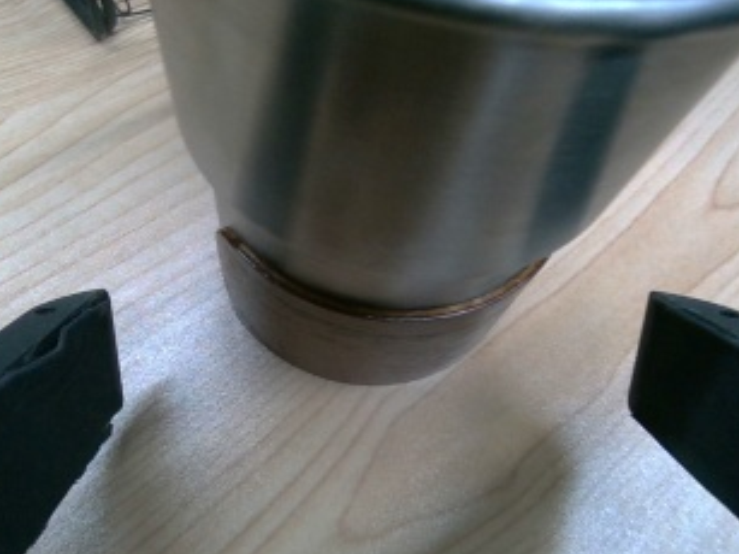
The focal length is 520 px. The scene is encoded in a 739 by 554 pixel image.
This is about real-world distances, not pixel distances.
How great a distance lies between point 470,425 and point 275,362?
0.041 meters

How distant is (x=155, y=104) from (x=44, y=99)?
29 millimetres

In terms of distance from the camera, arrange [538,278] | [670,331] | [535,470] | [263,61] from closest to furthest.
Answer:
[263,61], [670,331], [535,470], [538,278]

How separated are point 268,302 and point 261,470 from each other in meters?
0.033

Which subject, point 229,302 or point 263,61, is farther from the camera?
point 229,302

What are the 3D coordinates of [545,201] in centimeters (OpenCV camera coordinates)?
(1.8, -0.8, 5.7)

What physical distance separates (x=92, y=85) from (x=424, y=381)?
0.118 metres

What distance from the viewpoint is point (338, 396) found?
10.5cm

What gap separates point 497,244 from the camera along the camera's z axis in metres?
0.063

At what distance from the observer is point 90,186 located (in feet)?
0.394

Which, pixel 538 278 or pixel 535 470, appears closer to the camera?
pixel 535 470

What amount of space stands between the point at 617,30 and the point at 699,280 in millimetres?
118

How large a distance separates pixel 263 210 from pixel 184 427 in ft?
0.176

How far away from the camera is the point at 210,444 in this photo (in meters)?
0.096

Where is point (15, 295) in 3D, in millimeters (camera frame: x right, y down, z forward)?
(-75, 4, 104)

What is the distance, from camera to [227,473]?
9.5 cm

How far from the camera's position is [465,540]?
9.6 centimetres

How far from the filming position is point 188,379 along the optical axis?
0.334ft

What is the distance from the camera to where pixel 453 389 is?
110mm

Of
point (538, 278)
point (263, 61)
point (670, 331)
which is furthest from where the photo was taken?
point (538, 278)

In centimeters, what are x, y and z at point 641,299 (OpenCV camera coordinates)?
(6.4, 0.5, 12.9)

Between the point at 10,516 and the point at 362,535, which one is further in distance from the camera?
the point at 362,535

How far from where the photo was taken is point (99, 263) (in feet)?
0.364
